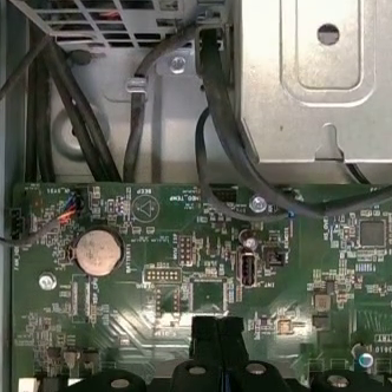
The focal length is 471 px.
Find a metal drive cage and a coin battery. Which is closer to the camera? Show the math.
Metal drive cage: at (323, 45), depth ~ 13.0 cm
Coin battery: at (97, 248), depth ~ 20.4 cm
Depths: 13.0 < 20.4
Closer to the camera: metal drive cage
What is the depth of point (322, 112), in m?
0.129
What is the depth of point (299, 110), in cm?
12.9
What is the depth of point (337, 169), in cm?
22.4
